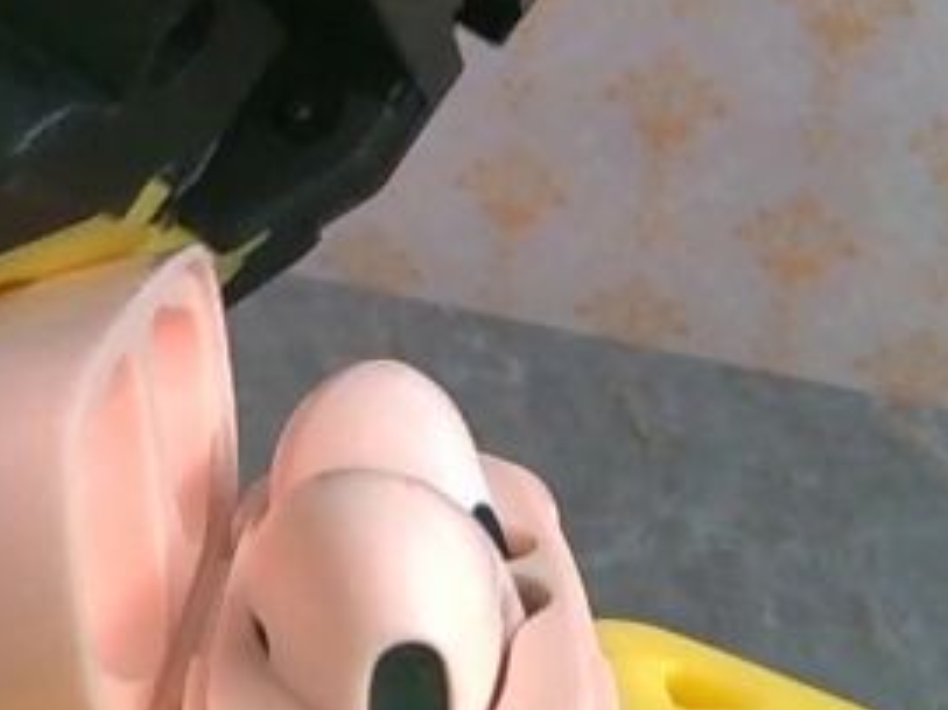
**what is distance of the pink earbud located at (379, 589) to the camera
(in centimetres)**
around 6.0 cm

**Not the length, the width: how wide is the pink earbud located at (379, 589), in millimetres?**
around 13 mm

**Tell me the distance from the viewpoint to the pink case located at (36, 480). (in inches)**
around 2.3 in

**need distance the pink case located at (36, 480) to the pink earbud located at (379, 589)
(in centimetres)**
around 1.5 cm

